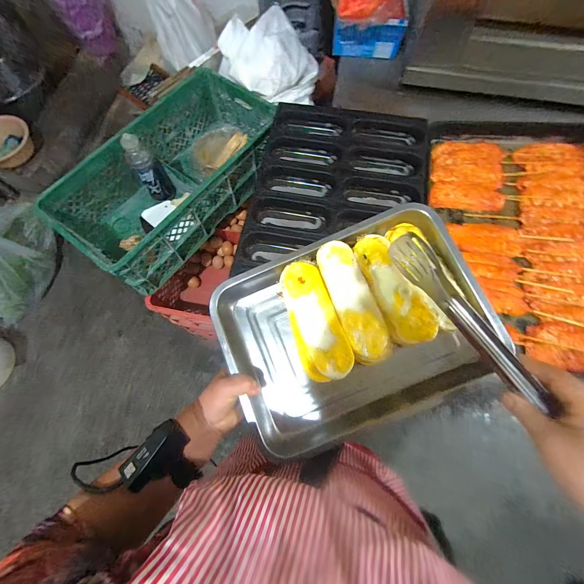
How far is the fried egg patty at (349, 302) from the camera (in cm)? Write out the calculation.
Opposite edges: (328, 241), (378, 362)
Real size ≈ 16.9 cm
Size in the image = √((378 − 328)² + (362 − 241)²) = 131 px
Focal length ≈ 280 px
Distance from the camera = focal length × real size / size in the image = 280 × 16.9 / 131 = 36.1 cm
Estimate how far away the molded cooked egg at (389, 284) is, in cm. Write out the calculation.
Opposite edges: (371, 234), (422, 342)
Real size ≈ 15.8 cm
Size in the image = √((422 − 371)² + (342 − 234)²) = 119 px
Distance from the camera = focal length × real size / size in the image = 280 × 15.8 / 119 = 37.2 cm
